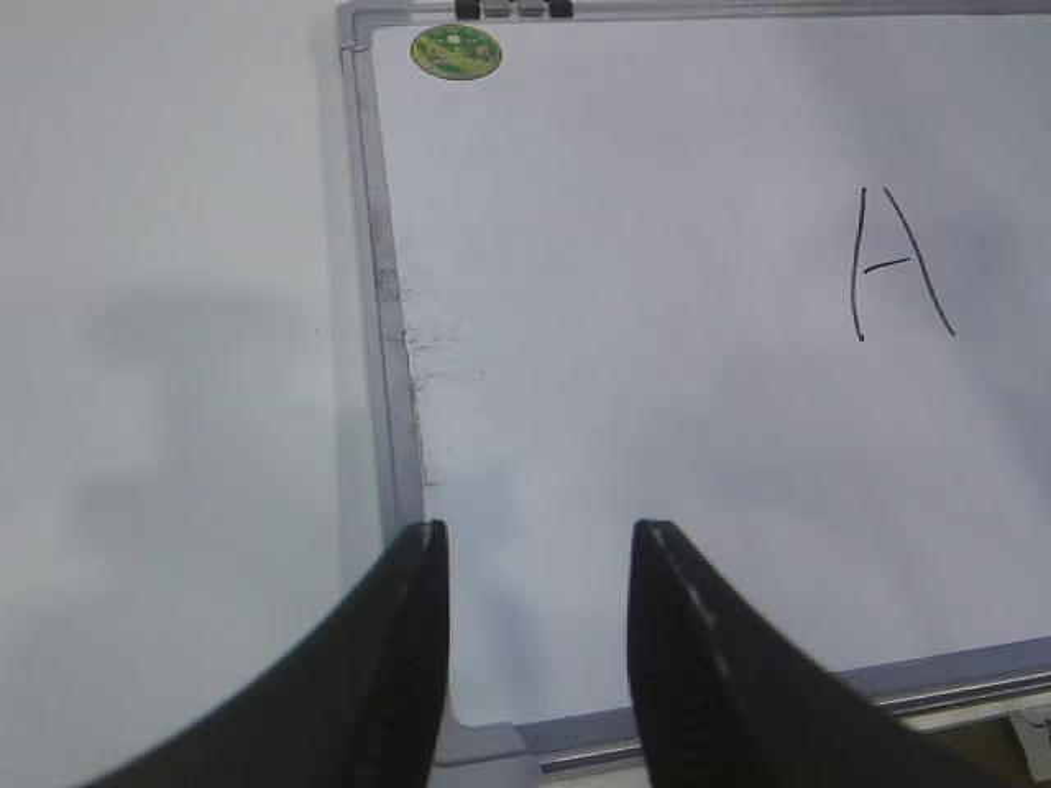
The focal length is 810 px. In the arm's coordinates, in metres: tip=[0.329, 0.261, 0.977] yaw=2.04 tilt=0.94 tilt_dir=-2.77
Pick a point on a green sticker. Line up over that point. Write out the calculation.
Green sticker: at (450, 50)
Going straight down, the gripper lands at: (459, 763)
Gap right in the picture ≈ -0.026 m
Gap up in the picture ≈ 0.391 m
Picture right, in the arm's axes = (cos(yaw), sin(yaw)) = (cos(2.04), sin(2.04)) = (-0.452, 0.892)
Picture up, in the arm's axes = (-sin(yaw), cos(yaw)) = (-0.892, -0.452)
Move = gap right * picture right + gap up * picture up = -0.026 * (-0.452, 0.892) + 0.391 * (-0.892, -0.452) = (-0.337, -0.200) m
Target = tip + move = (0.329, 0.261) + (-0.337, -0.200) = (-0.008, 0.061) m
Distance to move = sqrt((-0.337)^2 + (-0.200)^2) = 0.392 m
Lined up to begin with (within 0.02 m)? 0.392 >= 0.02, so no
